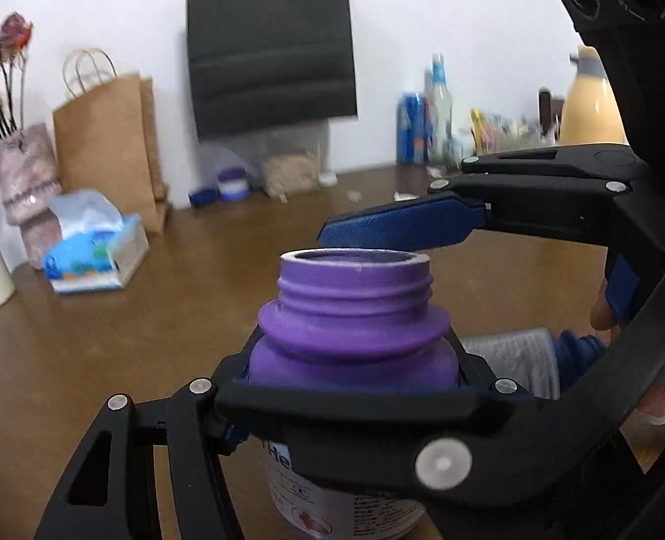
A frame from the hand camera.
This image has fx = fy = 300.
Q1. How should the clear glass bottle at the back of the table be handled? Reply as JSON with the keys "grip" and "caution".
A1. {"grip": "hold it gently but firmly around the body", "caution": "keep it upright and avoid knocking it, as glass can break"}

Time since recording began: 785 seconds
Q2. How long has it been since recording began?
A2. 785 seconds

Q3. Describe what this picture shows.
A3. A black gripper with blue pads is around an open purple container above a brown table, with various household items along the white wall behind.

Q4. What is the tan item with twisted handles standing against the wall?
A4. It is a brown paper bag.

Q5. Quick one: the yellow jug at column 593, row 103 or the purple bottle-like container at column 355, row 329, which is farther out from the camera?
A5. yellow jug

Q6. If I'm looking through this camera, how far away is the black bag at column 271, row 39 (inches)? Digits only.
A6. 13.2

